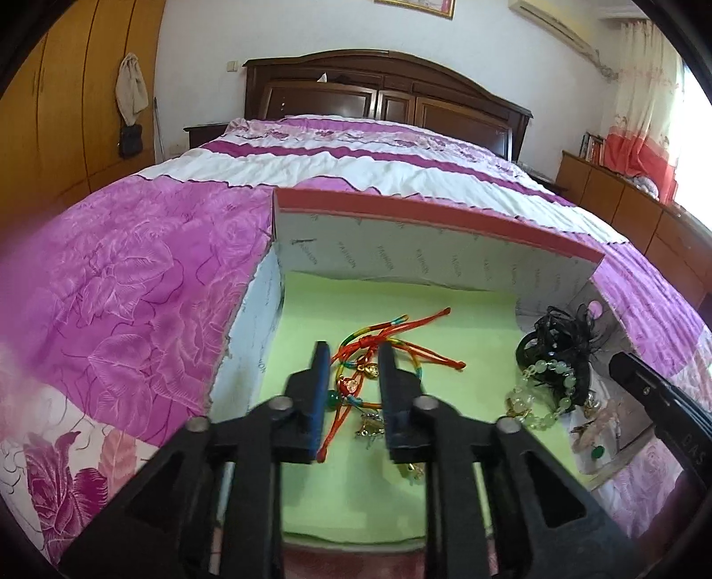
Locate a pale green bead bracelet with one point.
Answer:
(542, 392)

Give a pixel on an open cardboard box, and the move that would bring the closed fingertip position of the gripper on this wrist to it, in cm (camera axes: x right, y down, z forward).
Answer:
[445,249], offset (6.4, -5.9, 4.6)

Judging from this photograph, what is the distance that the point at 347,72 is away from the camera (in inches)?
54.61

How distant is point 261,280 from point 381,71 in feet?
6.128

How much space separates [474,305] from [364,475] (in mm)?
153

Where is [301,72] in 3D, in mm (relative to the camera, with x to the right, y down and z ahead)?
(-325, -1395, 1376)

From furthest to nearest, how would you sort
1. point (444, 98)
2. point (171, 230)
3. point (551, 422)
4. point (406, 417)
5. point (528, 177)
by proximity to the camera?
point (444, 98)
point (528, 177)
point (171, 230)
point (551, 422)
point (406, 417)

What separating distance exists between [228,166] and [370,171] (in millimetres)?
308

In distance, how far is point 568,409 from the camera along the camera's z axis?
128mm

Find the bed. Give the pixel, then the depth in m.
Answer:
(133, 276), 0.174 m

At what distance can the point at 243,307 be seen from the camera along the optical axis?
0.407ft

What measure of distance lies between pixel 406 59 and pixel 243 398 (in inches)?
78.01

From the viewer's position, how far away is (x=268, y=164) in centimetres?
52.8

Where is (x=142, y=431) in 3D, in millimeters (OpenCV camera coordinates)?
(-111, 77, 97)

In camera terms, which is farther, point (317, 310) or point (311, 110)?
point (311, 110)

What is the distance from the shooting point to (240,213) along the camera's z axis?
0.871ft

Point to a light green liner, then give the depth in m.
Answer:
[467, 311], 0.204 m

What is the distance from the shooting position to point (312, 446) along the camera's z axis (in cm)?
6.9

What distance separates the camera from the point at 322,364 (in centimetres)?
10.2

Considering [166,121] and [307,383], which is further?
[166,121]

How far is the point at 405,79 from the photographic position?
1406 mm
